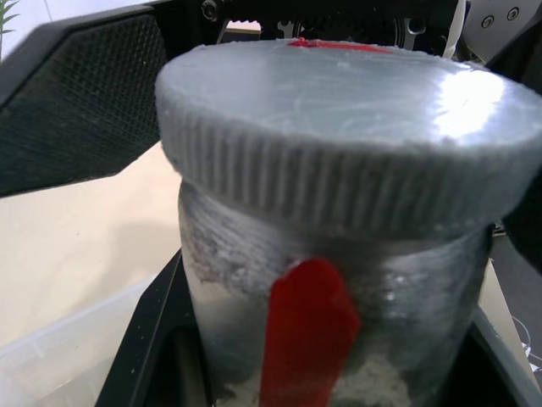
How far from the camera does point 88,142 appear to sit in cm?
6.4

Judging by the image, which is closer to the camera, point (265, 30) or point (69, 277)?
point (265, 30)

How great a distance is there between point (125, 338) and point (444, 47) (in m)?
0.105

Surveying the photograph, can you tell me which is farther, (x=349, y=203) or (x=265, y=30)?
(x=265, y=30)

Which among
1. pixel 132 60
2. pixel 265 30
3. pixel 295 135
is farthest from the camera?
pixel 265 30

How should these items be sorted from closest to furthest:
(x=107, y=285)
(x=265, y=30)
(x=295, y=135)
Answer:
(x=295, y=135), (x=265, y=30), (x=107, y=285)

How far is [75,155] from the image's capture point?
0.064 m

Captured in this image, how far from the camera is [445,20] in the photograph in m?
0.091

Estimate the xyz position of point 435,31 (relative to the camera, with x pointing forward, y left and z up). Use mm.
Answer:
(91, -45, 47)

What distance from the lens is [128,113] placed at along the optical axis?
0.228 feet

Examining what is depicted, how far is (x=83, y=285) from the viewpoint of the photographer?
26.2 centimetres

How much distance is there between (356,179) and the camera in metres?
0.047

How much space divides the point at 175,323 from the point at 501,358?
60 millimetres

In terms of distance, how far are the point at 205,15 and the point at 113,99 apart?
40 millimetres

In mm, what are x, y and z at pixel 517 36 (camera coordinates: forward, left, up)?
(84, -62, 42)

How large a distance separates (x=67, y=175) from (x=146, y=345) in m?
0.037

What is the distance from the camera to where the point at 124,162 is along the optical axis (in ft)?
0.253

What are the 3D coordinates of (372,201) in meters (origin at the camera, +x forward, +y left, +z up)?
(0.049, -0.015, 0.000)

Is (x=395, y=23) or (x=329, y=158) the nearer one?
(x=329, y=158)

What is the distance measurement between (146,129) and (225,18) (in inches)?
1.66

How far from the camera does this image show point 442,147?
4.6 centimetres

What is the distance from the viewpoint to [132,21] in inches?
2.58
